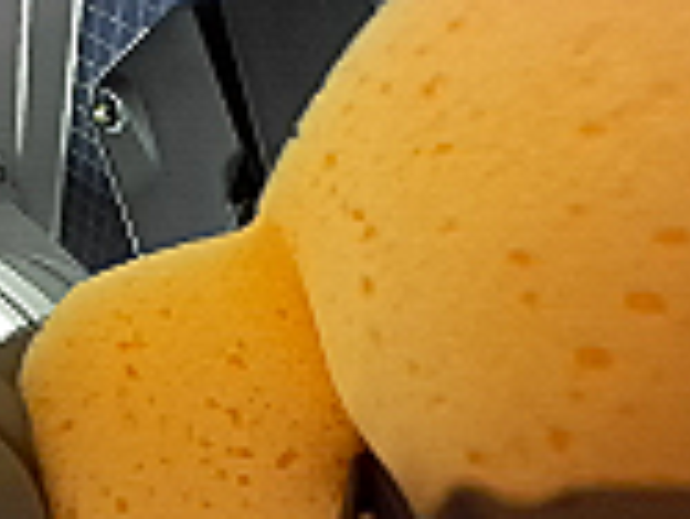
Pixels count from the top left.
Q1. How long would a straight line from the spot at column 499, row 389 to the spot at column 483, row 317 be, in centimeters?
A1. about 0.9 centimeters

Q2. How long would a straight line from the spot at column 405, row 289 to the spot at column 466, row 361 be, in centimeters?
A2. about 1.3 centimeters

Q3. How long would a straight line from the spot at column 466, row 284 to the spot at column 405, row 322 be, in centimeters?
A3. about 1.1 centimeters

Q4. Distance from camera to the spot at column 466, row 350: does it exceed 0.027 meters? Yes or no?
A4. yes

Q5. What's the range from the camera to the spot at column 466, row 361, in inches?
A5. about 2.6 inches

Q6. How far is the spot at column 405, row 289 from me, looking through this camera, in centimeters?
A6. about 7.0 centimeters

